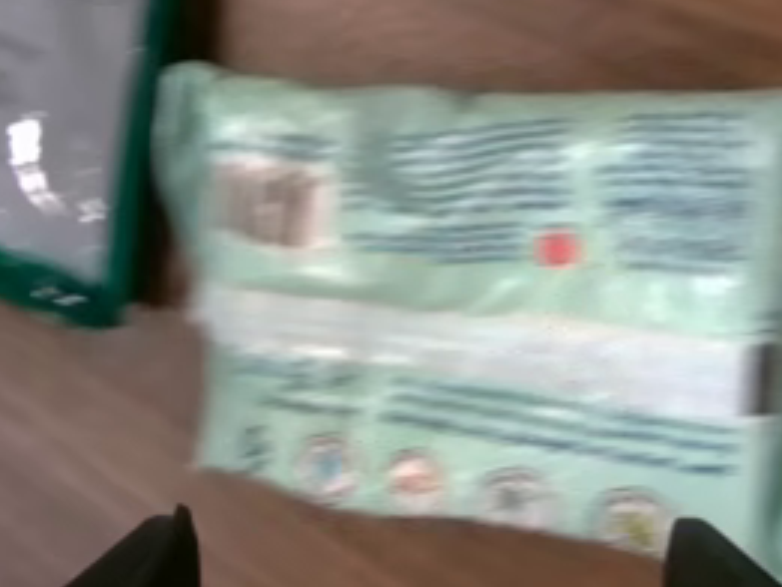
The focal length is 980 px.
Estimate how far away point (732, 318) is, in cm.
14.4
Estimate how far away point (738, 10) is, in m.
0.170
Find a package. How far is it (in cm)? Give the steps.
Pixel: (507, 300)
Edge pixels: (478, 519), (533, 97)
Apparent size = √((533 − 478)² + (519 − 97)²) = 426 px
True size ≈ 7.2 cm
Distance from the camera = focal length × true size ÷ apparent size = 980 × 7.2 ÷ 426 = 16.6 cm
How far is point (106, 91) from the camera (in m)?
0.201
